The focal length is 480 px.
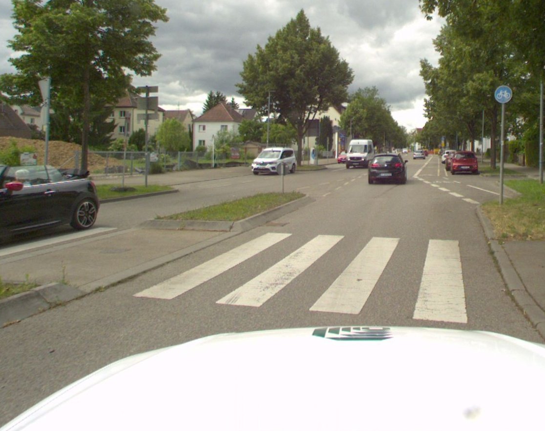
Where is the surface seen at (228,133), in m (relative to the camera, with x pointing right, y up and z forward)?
(-6.19, 12.06, 71.30)

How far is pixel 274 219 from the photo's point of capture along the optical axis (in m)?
10.8

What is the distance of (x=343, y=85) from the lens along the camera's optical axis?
124ft

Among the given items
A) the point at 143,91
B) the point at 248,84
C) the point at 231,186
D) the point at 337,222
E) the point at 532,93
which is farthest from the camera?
the point at 248,84

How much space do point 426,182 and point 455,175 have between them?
667 centimetres

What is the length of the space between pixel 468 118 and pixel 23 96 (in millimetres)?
42226

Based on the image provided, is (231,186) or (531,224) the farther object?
(231,186)

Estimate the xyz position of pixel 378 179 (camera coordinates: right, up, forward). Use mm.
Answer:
(4800, 1555, 20846)

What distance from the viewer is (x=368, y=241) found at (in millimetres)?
8057

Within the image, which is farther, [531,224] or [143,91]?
[143,91]

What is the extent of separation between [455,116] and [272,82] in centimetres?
2110

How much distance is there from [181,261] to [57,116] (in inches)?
3240

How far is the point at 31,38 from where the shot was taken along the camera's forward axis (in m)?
15.1

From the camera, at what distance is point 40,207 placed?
9.51m

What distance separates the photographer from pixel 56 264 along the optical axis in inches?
286

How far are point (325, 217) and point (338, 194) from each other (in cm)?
596

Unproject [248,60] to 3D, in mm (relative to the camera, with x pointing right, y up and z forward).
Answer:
(-1866, 12685, 38796)

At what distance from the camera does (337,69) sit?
125 feet

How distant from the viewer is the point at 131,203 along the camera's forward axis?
15631 mm

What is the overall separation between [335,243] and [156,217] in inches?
221

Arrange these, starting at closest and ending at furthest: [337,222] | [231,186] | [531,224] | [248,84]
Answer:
[531,224] < [337,222] < [231,186] < [248,84]

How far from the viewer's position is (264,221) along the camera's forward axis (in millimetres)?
10602

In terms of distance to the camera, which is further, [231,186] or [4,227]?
[231,186]
